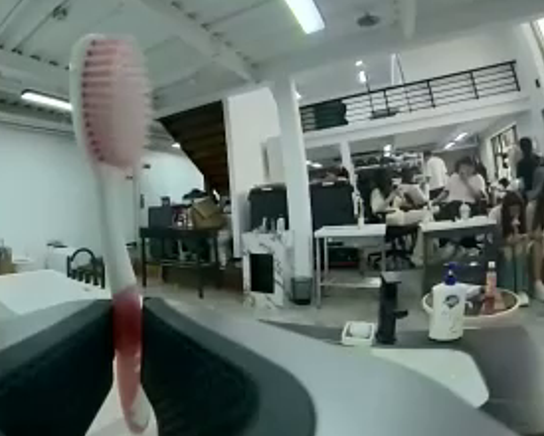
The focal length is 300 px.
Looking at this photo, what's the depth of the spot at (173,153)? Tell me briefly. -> The depth is 5.39 m.
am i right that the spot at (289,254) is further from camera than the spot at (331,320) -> yes
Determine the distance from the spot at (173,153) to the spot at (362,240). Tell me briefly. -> The distance is about 3.66 m.
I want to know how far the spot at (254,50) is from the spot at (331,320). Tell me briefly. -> roughly 3.02 m
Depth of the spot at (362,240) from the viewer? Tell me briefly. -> It's about 3.48 m away.
